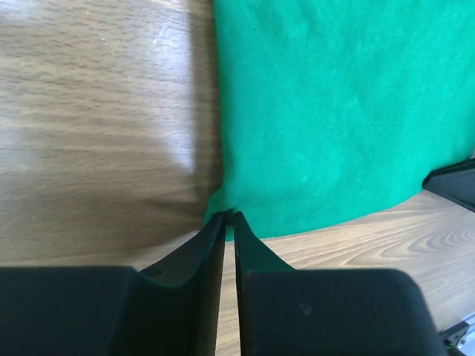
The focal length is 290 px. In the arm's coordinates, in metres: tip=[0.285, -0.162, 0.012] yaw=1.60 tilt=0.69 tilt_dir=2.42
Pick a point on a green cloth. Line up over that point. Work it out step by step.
Green cloth: at (346, 94)
Where the gripper would land: (224, 209)
Offset right in the image ≈ 0.078 m
Offset up in the image ≈ 0.054 m
Image right, in the arm's axes = (cos(yaw), sin(yaw)) = (cos(1.60), sin(1.60)) = (-0.029, 1.000)
Image up, in the arm's axes = (-sin(yaw), cos(yaw)) = (-1.000, -0.029)
Move = offset right × image right + offset up × image up = 0.078 × (-0.029, 1.000) + 0.054 × (-1.000, -0.029) = (-0.056, 0.076) m
New position = tip + move = (0.285, -0.162) + (-0.056, 0.076) = (0.229, -0.086) m
Distance to move = √((-0.056)² + 0.076²) = 0.094 m
Lined up already (within 0.02 m)? 0.094 ≥ 0.02, so no
